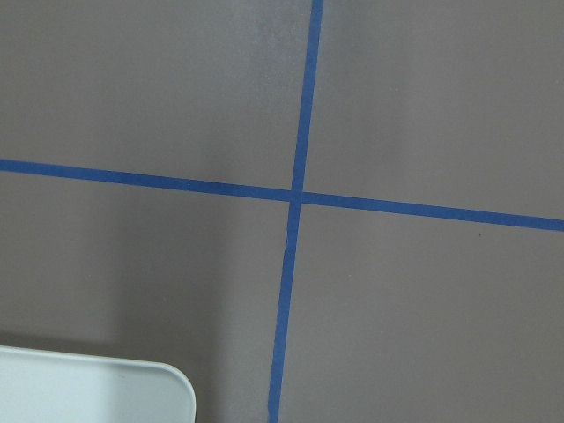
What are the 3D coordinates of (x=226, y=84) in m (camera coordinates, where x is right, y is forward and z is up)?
(-0.049, 0.358, 0.111)

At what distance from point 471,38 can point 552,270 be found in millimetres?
221

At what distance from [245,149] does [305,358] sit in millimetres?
189

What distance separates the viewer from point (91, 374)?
0.340 m

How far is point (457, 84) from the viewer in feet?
1.198

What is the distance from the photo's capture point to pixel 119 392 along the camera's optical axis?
0.340 meters

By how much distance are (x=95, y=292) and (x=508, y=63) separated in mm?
418

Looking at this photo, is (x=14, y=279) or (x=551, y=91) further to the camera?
(x=551, y=91)

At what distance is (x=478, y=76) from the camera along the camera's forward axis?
1.202 feet

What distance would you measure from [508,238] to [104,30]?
40.1cm

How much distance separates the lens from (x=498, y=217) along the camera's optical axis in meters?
0.362

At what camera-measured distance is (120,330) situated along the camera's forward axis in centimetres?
34.6

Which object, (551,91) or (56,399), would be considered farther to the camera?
(551,91)

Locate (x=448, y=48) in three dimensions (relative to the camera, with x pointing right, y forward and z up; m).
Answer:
(0.150, 0.366, 0.146)

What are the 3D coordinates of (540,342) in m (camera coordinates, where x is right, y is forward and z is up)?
(0.229, 0.359, -0.118)

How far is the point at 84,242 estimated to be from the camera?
34.8cm

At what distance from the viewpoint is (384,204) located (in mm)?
359

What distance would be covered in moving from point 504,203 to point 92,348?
38.1 cm

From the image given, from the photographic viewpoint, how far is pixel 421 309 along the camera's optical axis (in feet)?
1.169

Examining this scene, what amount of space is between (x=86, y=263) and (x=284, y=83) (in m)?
0.232
